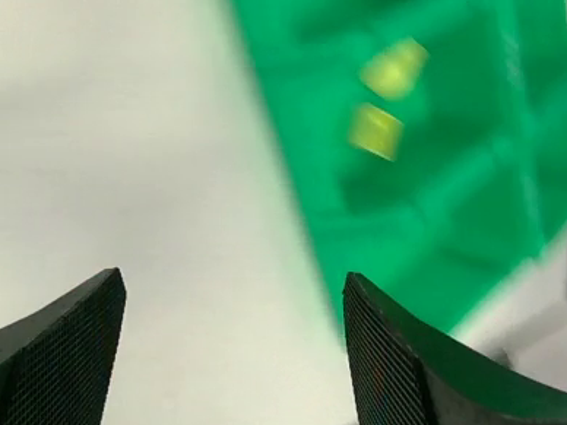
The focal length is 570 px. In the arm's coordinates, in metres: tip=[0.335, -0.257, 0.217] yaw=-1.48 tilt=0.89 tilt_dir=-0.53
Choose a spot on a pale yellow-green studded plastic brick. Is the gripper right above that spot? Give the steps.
Pale yellow-green studded plastic brick: at (377, 130)
Spot straight below the gripper: (25, 179)
Gap right in the image ≈ 0.267 m
Gap up in the image ≈ 0.022 m
Image right, in the arm's axes = (cos(yaw), sin(yaw)) = (cos(-1.48), sin(-1.48)) = (0.091, -0.996)
Image up, in the arm's axes = (-sin(yaw), cos(yaw)) = (0.996, 0.091)
Move = gap right × image right + gap up × image up = 0.267 × (0.091, -0.996) + 0.022 × (0.996, 0.091) = (0.046, -0.264) m
New position = tip + move = (0.335, -0.257) + (0.046, -0.264) = (0.381, -0.521) m
Distance to move = √(0.046² + (-0.264)²) = 0.268 m
Lined up (within 0.02 m)? 0.268 ≥ 0.02, so no
